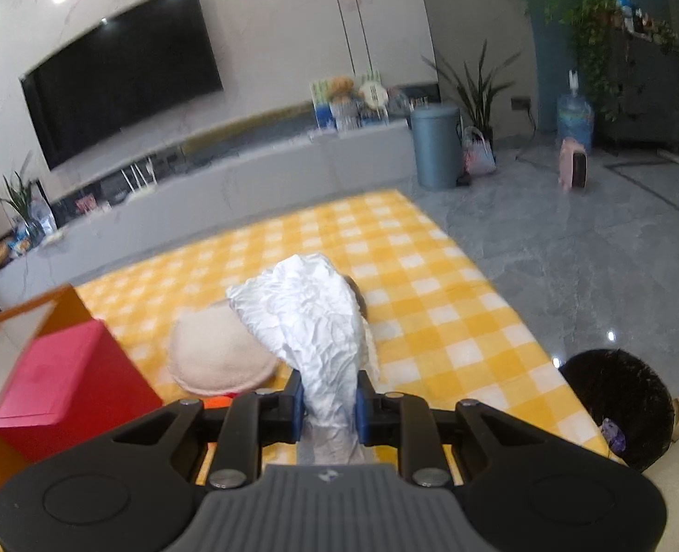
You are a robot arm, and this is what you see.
Is the point at column 133, row 129 less than 1m away from where the picture was taken? (Y/N)
N

The point at column 622, row 381 is less than 0.3m from camera, true? (Y/N)
N

The point at column 300, row 108 is how far from the camera? Use a full sentence.
Along the camera's viewing axis, the point at column 300, row 108 is 1.71m out.

